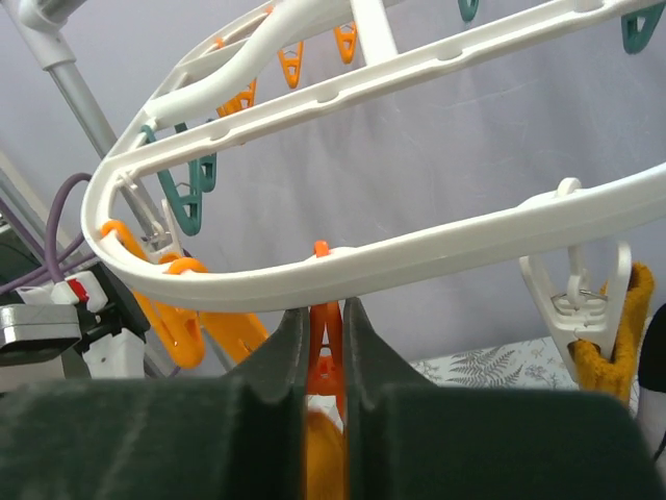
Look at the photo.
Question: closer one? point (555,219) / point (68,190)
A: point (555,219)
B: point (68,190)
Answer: A

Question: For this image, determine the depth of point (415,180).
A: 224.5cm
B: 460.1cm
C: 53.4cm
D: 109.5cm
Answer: C

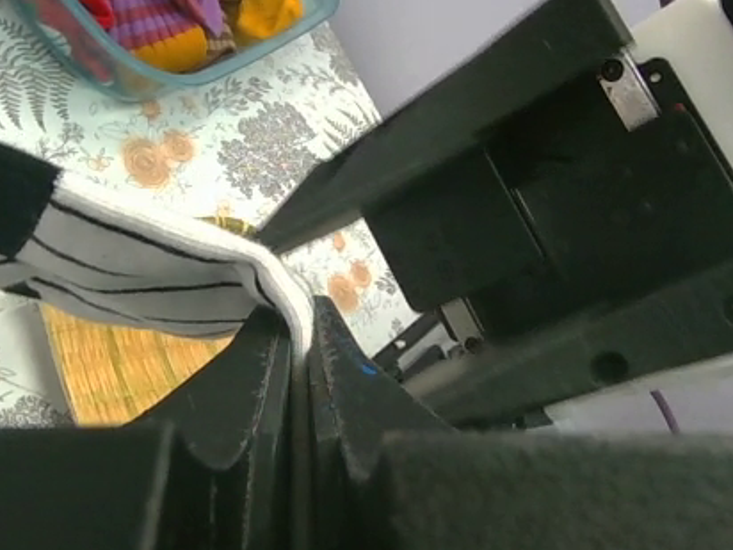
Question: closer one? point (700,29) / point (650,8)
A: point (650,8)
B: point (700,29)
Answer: B

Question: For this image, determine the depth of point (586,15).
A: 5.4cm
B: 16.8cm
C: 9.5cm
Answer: B

